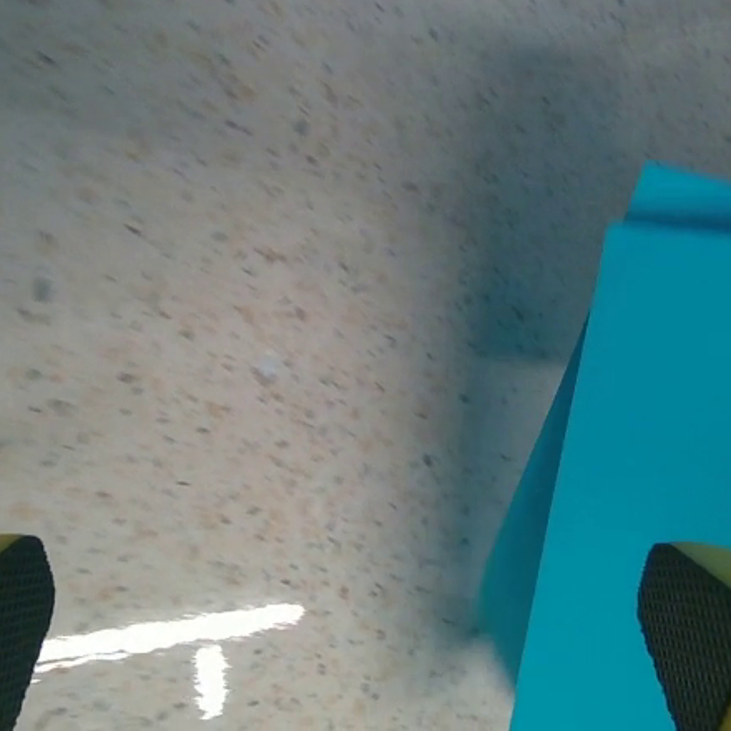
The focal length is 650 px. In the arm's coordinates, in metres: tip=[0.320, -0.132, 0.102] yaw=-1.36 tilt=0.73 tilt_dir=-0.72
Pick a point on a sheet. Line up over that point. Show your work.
Sheet: pixel (718, 416)
Where the gripper would land: (140, 445)
Error right in the image ~ 0.112 m
Error up in the image ~ 0.010 m
Image right, in the arm's axes = (cos(yaw), sin(yaw)) = (cos(-1.36), sin(-1.36)) = (0.209, -0.978)
Image up, in the arm's axes = (-sin(yaw), cos(yaw)) = (0.978, 0.209)
Move = error right * image right + error up * image up = 0.112 * (0.209, -0.978) + 0.010 * (0.978, 0.209) = (0.033, -0.107) m
New position = tip + move = (0.320, -0.132) + (0.033, -0.107) = (0.353, -0.239) m
Distance to move = sqrt(0.033**2 + (-0.107)**2) = 0.112 m
Lined up to begin with (within 0.02 m)? 0.112 >= 0.02, so no
